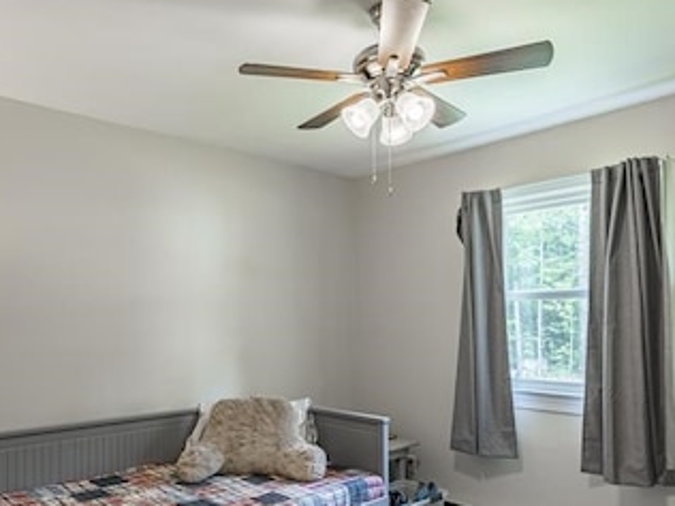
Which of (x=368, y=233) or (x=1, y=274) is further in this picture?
(x=368, y=233)

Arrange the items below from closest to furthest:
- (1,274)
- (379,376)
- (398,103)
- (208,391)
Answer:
(398,103)
(1,274)
(208,391)
(379,376)

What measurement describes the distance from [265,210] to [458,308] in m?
1.45

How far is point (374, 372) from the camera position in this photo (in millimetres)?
4316

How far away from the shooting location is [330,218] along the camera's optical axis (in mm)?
4423

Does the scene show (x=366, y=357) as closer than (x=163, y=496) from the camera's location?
No

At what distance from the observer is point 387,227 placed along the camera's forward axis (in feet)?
14.3

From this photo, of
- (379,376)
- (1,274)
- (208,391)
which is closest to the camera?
(1,274)

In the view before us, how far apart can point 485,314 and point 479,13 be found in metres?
1.87

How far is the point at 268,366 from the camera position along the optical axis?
3860 millimetres

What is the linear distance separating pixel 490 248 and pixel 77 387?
8.36 feet

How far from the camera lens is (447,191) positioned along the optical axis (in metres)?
4.01

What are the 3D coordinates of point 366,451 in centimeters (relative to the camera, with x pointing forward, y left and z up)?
(306, -15, -110)

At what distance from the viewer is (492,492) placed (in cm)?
355

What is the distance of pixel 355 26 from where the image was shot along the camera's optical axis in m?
2.34

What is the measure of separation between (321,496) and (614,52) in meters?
2.33

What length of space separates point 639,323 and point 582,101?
3.86ft

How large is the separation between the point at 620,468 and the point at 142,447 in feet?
8.31

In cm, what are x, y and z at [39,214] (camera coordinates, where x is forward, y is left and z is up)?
(290, 153, 19)

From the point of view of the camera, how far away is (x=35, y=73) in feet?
8.61

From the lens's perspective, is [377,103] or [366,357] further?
[366,357]

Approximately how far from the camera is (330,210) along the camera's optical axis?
4435mm

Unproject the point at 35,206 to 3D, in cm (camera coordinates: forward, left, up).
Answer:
(289, 154, 23)
